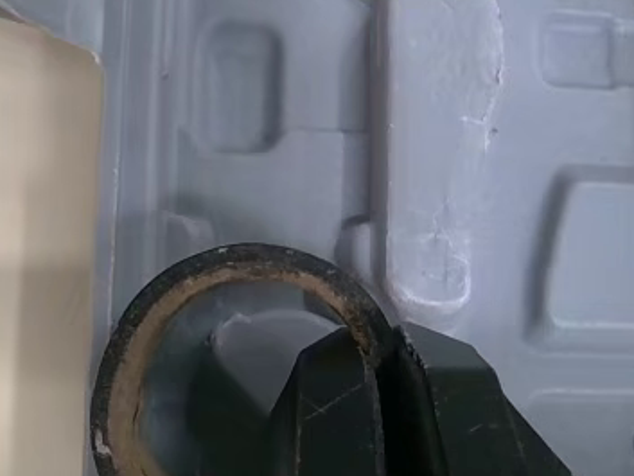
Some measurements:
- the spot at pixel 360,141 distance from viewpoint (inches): 5
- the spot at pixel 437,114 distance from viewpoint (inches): 5
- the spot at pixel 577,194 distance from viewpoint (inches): 5
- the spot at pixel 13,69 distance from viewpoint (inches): 5
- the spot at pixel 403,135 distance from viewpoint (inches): 4
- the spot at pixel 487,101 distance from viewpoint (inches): 5
